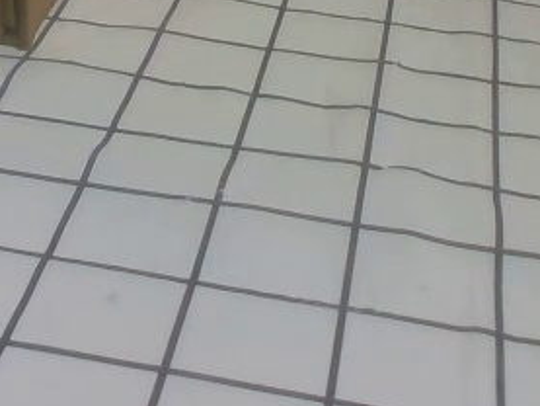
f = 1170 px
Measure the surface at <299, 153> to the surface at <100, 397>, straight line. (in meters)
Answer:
0.139
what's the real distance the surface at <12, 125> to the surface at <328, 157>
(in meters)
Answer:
0.118
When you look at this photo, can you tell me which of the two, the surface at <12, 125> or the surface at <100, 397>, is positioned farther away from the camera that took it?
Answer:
surface at <12, 125>
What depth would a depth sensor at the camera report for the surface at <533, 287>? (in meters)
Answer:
0.384
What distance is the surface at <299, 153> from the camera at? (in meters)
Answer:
0.434
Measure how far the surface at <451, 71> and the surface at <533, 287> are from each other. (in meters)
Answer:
0.139
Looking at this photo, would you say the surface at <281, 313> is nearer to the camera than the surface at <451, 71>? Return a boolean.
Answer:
True
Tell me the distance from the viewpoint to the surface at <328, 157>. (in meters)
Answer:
0.434
